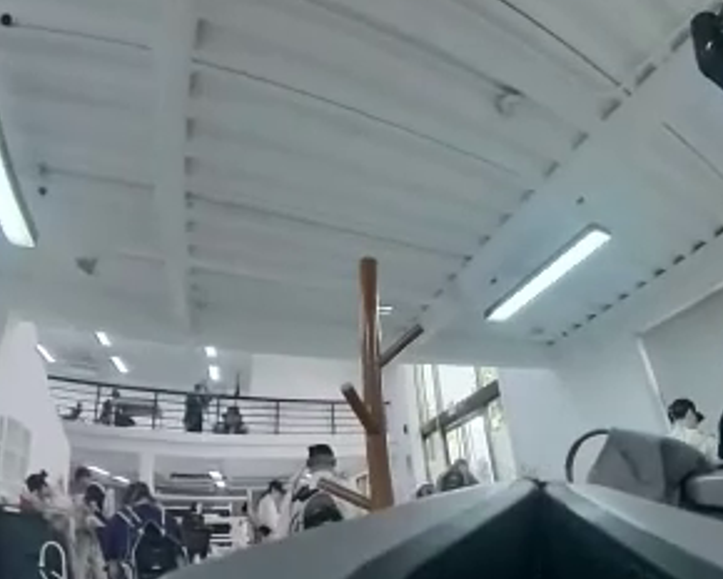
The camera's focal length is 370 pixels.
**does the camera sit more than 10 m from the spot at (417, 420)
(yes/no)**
No.

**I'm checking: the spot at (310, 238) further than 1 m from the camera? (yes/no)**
Yes.

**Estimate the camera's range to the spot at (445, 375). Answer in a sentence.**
The spot at (445, 375) lies at roughly 5.34 m from the camera.

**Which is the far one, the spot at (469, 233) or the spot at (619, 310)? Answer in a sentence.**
Of the spot at (469, 233) and the spot at (619, 310), the camera is farther from the spot at (619, 310).

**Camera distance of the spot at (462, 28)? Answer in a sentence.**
Looking through the camera, the spot at (462, 28) is about 1.35 m away.

